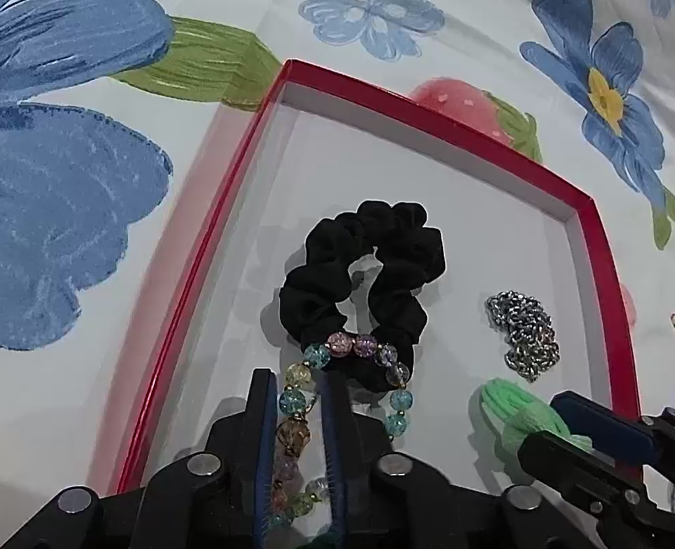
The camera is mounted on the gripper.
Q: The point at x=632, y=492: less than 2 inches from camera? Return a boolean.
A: false
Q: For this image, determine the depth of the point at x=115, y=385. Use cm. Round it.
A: approx. 12 centimetres
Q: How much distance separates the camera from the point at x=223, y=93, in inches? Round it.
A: approx. 7 inches
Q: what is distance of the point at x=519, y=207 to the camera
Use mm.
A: approx. 247 millimetres
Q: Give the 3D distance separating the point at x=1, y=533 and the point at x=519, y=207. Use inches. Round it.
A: approx. 12 inches
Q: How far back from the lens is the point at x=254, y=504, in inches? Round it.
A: approx. 3 inches
